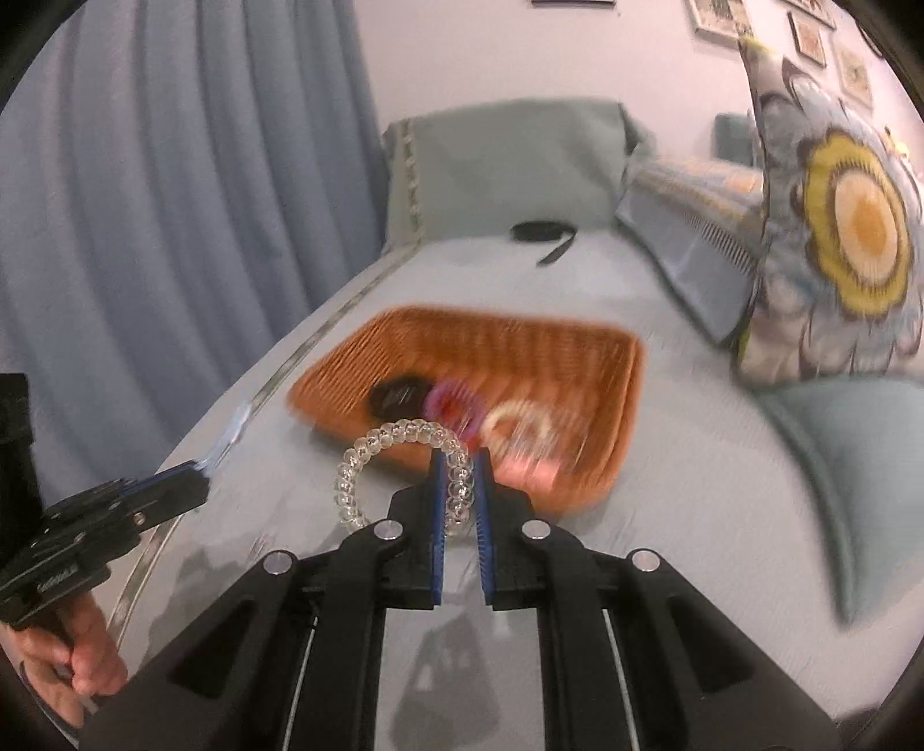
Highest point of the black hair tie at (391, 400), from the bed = 60 millimetres
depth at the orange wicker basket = 319 millimetres
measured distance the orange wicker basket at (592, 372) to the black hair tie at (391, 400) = 184 millimetres
